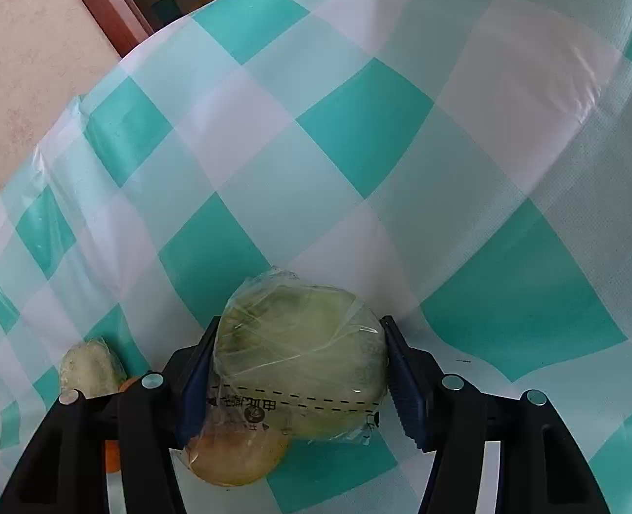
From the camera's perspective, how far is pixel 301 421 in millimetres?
80

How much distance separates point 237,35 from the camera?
0.147 meters

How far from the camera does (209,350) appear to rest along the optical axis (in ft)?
0.297

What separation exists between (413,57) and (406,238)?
8.2cm

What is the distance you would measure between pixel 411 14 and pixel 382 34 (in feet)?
0.075

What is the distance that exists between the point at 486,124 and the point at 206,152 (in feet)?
0.477

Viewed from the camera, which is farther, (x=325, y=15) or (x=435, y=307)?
(x=325, y=15)

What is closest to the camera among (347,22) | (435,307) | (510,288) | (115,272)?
(510,288)

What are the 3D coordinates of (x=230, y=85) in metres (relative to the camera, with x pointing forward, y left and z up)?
(0.155, 0.050, 0.103)

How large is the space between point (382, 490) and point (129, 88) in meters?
0.263

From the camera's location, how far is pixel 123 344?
177 mm

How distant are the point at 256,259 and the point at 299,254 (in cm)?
2.3

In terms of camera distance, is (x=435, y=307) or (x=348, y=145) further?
(x=348, y=145)

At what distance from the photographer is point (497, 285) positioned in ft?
0.270

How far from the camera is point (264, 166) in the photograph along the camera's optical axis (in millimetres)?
152

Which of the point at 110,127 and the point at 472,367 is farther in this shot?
the point at 110,127

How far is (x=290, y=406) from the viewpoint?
3.15 inches

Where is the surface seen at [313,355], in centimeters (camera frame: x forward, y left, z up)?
(8.9, 0.1, -3.0)

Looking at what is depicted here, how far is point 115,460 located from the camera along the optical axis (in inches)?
4.77

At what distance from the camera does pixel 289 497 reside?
104 mm

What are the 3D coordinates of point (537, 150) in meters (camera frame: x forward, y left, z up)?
(0.065, -0.063, 0.029)

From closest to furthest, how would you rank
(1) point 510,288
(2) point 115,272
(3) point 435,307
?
1. (1) point 510,288
2. (3) point 435,307
3. (2) point 115,272

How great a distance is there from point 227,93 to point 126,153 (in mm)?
79
